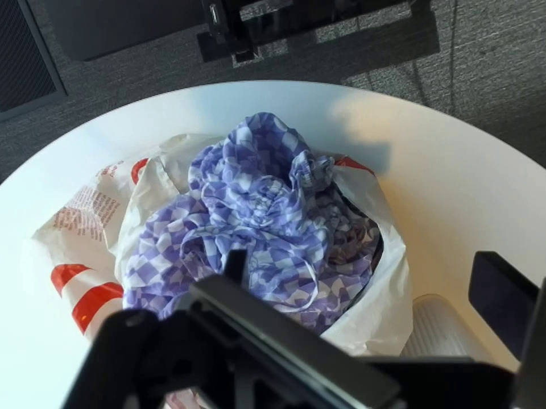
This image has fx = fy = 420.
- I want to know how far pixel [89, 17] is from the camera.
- The photo places pixel [89, 17] at a depth of 17.2 in.
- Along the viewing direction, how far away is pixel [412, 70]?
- Looking through the camera, pixel [412, 70] is about 43.1 in away.
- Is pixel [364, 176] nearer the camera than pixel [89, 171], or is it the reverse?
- Of pixel [364, 176] and pixel [89, 171], the camera is closer to pixel [364, 176].
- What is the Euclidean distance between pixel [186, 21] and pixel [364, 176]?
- The distance from pixel [186, 21] to pixel [364, 176] is 9.4 in.
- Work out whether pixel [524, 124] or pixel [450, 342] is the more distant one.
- Of pixel [524, 124] and pixel [450, 342], the one farther from the camera is pixel [524, 124].
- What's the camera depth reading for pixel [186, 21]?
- The camera is separated from pixel [186, 21] by 16.8 in.
